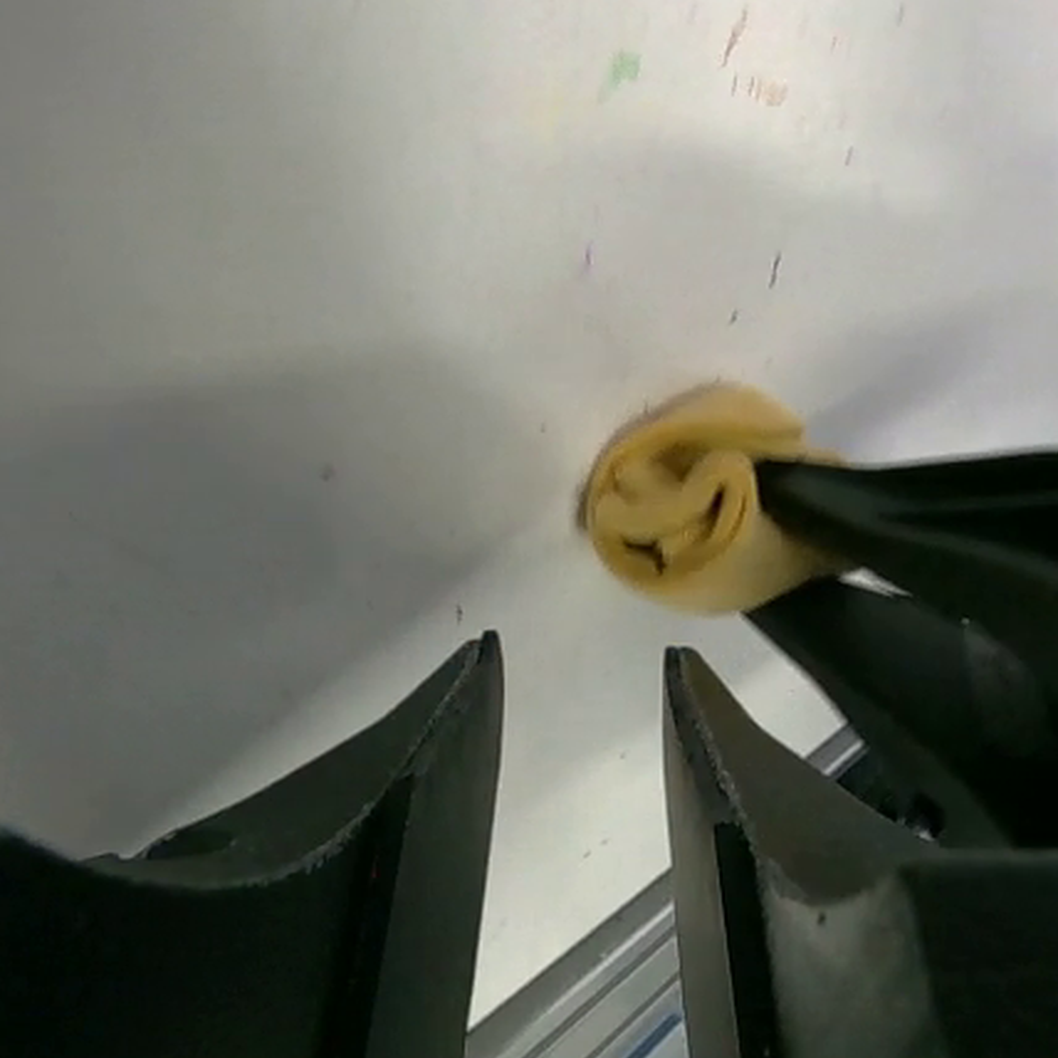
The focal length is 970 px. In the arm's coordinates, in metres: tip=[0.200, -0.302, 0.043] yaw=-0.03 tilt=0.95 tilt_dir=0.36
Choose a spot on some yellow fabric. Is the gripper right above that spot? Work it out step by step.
Yellow fabric: pixel (676, 522)
Where the gripper would land: (437, 586)
Offset right in the picture ≈ 0.038 m
Offset up in the picture ≈ 0.003 m
Picture right, in the arm's axes = (cos(yaw), sin(yaw)) = (cos(-0.03), sin(-0.03)) = (1.000, -0.030)
Picture up, in the arm's axes = (-sin(yaw), cos(yaw)) = (0.030, 1.000)
Move = offset right × picture right + offset up × picture up = 0.038 × (1.000, -0.030) + 0.003 × (0.030, 1.000) = (0.038, 0.002) m
New position = tip + move = (0.200, -0.302) + (0.038, 0.002) = (0.238, -0.300) m
Distance to move = √(0.038² + 0.002²) = 0.038 m
Lined up (within 0.02 m)? 0.038 ≥ 0.02, so no
